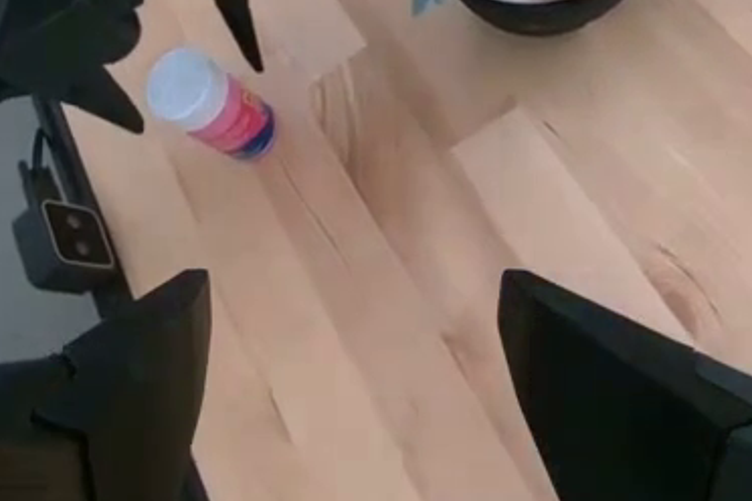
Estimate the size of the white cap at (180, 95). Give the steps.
Physical size ≈ 3.6 cm
Endpoints: (160, 116), (213, 63)
Size in pixels = √((213 - 160)² + (116 - 63)²) = 75 px
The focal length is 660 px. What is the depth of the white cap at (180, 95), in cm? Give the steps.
Depth = focal length × physical size / size in pixels = 660 × 3.6 / 75 = 31.7 cm
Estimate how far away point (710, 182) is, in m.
0.286
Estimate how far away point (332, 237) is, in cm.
35.3
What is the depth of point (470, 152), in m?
0.333
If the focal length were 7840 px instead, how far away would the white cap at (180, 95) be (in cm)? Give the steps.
Depth = focal length × physical size / size in pixels = 7840 × 3.6 / 75 = 376.3 cm
